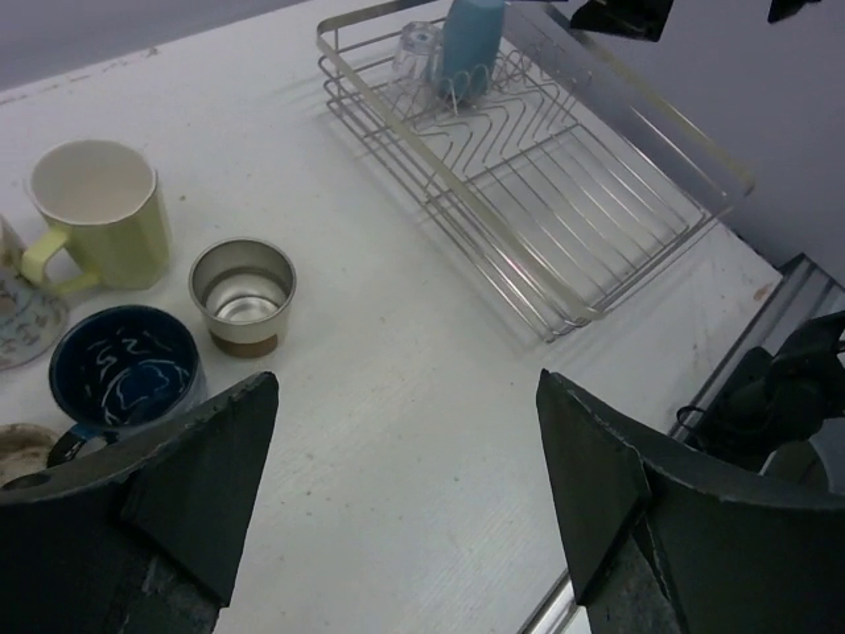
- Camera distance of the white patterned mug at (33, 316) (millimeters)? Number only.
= 372
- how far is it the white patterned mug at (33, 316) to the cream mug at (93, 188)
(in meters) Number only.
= 0.103
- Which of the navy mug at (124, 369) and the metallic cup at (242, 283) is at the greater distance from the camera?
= metallic cup
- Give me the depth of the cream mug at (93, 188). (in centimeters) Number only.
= 37.8
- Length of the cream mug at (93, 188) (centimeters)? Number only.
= 11.0
